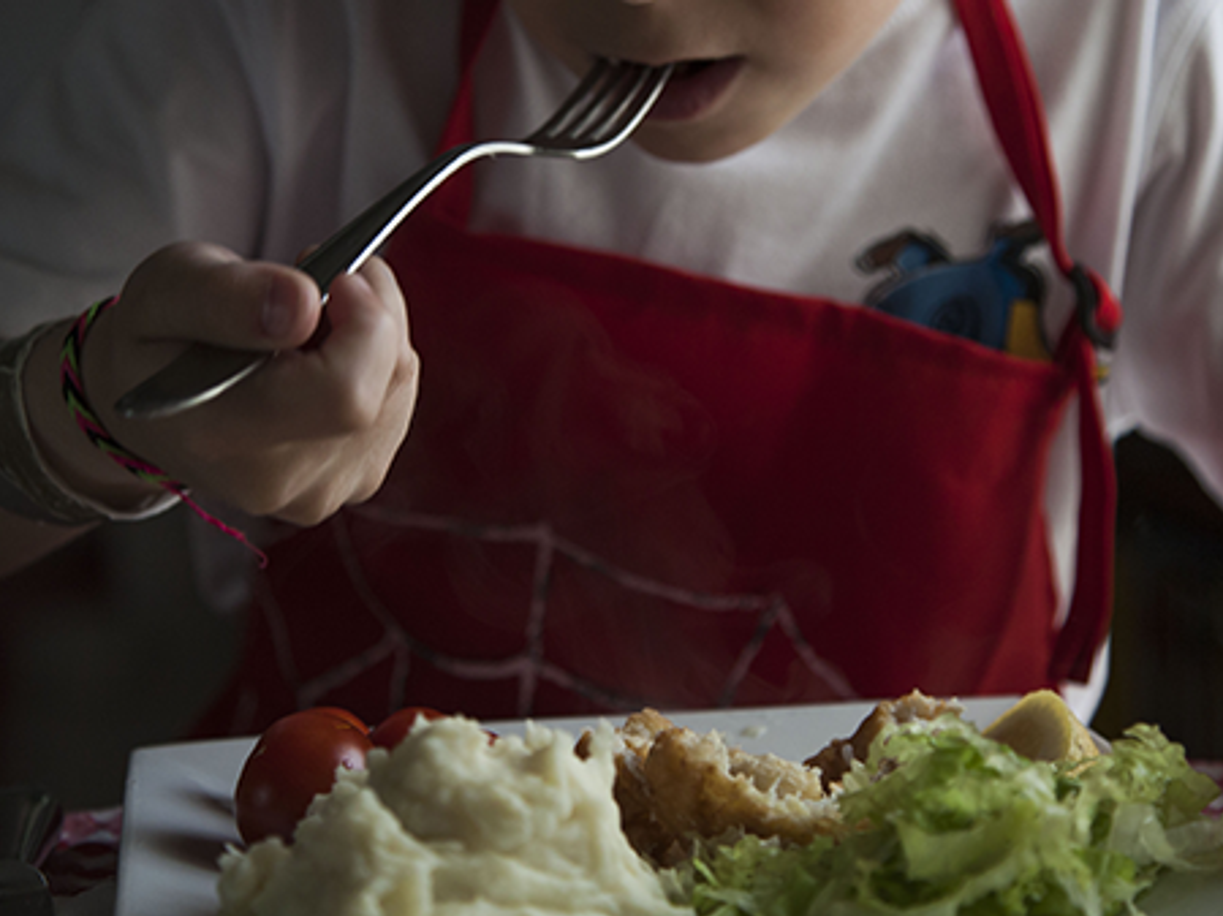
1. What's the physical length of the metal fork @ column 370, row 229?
Approximately 16.3 cm.
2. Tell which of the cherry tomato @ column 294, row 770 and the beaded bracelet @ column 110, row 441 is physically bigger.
The beaded bracelet.
